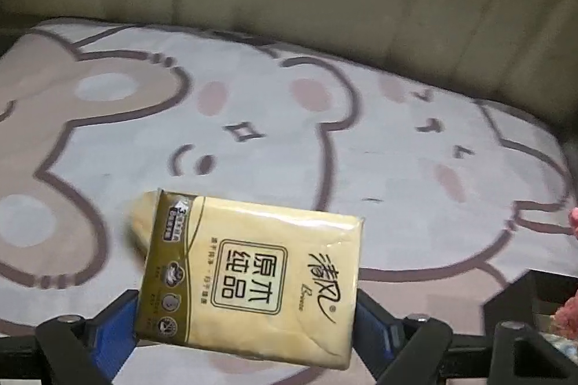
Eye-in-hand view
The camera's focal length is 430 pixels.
From the image, the width of the tissue pack is estimated at 0.05 m.
The estimate for the length of the tissue pack is 0.07 m.
From the mat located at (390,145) to the tissue pack located at (251,275) it is 0.34 m.
In camera coordinates, the mat has a depth of 0.43 m.
